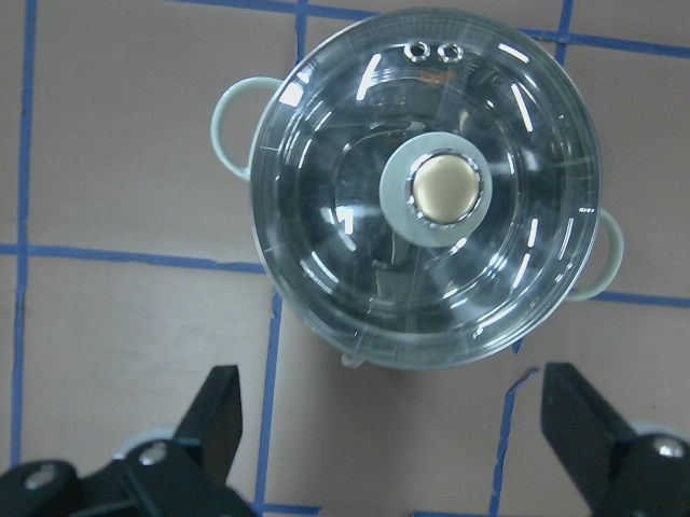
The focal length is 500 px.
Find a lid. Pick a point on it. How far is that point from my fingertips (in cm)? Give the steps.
Where the fingertips would meet: pixel (390, 378), depth: about 15.9 cm
Lid: pixel (425, 161), depth: about 28.1 cm
Forward = object depth - fingertip depth = 28.1 - 15.9 = 12.2 cm
Right of the fingertips: about 2.8 cm
Down from the fingertips: about -9.2 cm
Distance = sqrt(forward^2 + right^2 + down^2) = sqrt(12.2^2 + 2.8^2 + (-9.2)^2) = 15.5 cm
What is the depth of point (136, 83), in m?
0.45
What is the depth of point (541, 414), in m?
0.15
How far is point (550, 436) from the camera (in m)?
0.14
